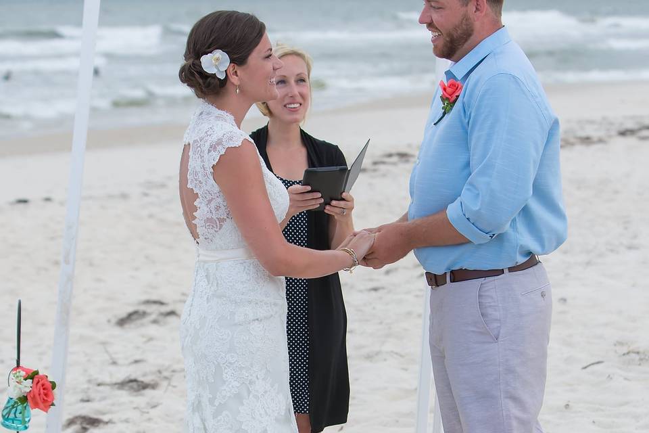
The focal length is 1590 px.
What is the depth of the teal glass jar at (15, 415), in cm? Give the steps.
Opposite edges: (19, 397), (19, 431)
Physical size ≈ 11.5 cm
Size in the image = 431 - 397 = 34 px
Distance from the camera = focal length × physical size / size in the image = 1590 × 11.5 / 34 = 537.8 cm
